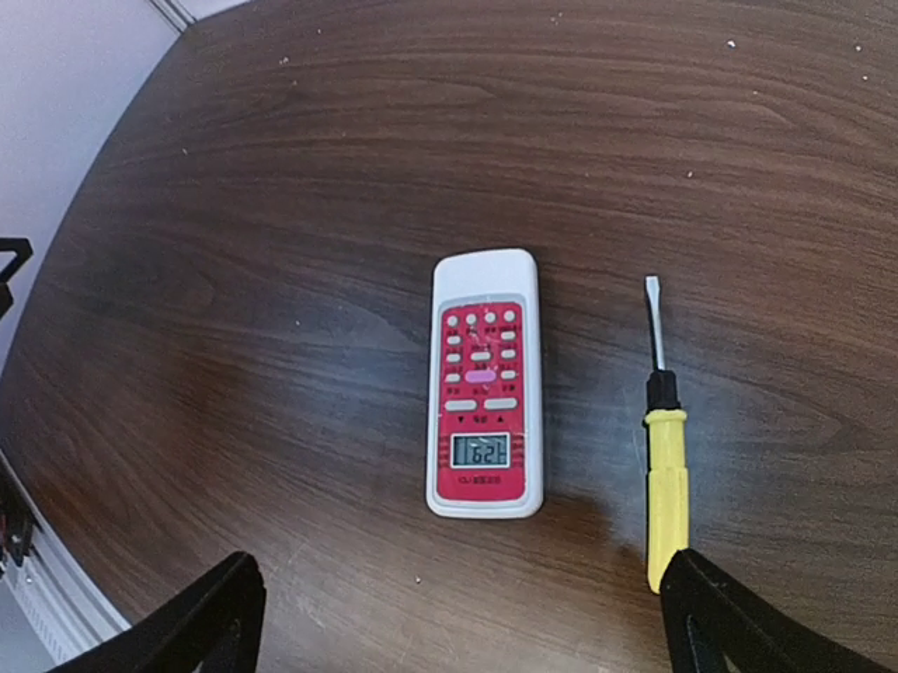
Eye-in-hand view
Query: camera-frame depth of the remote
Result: 21.7 centimeters.
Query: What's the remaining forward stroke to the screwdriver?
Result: 9.8 centimeters.
